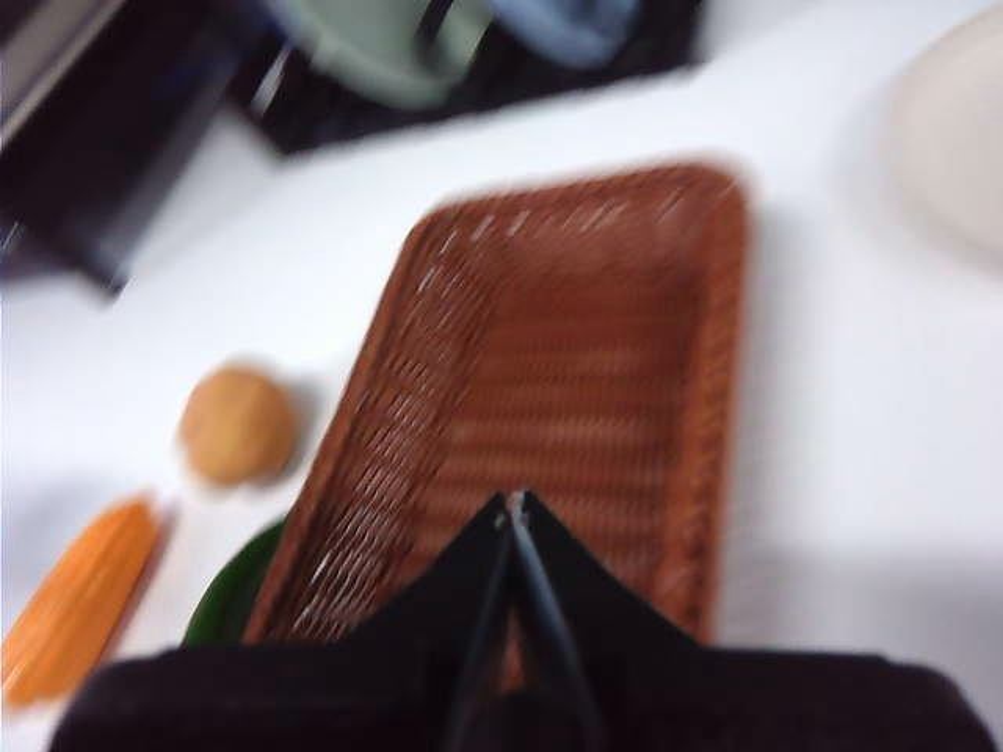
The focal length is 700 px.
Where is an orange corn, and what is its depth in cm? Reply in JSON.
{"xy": [54, 643], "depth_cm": 40.2}
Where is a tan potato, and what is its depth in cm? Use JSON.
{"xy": [238, 422], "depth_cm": 40.9}
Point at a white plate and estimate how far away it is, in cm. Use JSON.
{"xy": [948, 105], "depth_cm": 36.4}
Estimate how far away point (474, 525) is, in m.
0.113
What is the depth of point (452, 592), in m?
0.091
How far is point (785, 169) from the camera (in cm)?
40.7
